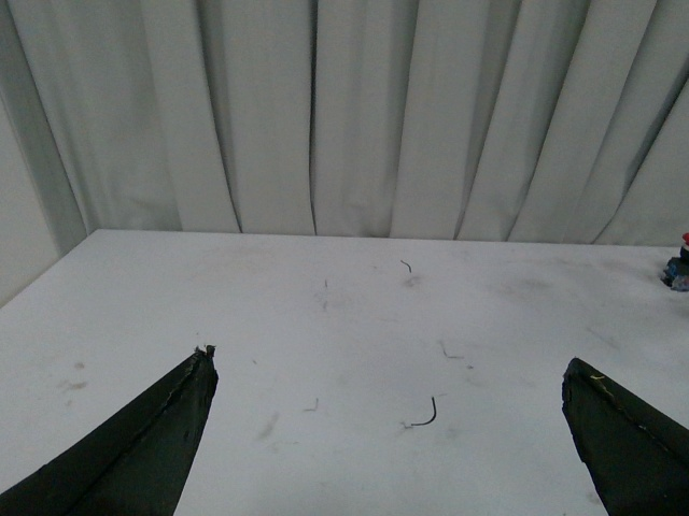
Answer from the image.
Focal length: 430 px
The z-distance from the camera to point (662, 383) is 448 mm.
Measured in 3D, the distance from point (662, 383) to point (504, 302) is 186 mm.
From where the picture was taken, point (106, 445) is about 68 mm away.
